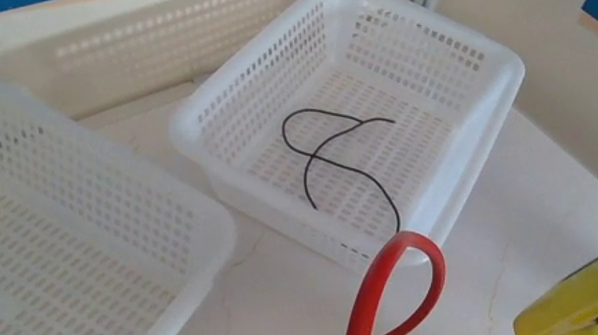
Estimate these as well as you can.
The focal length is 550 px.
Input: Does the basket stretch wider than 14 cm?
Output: yep
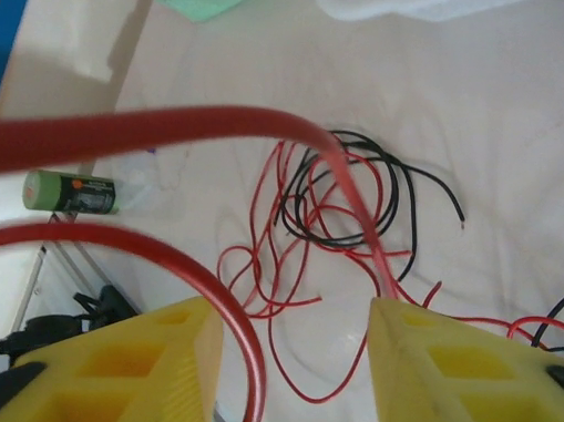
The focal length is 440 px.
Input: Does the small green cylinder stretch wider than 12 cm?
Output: nope
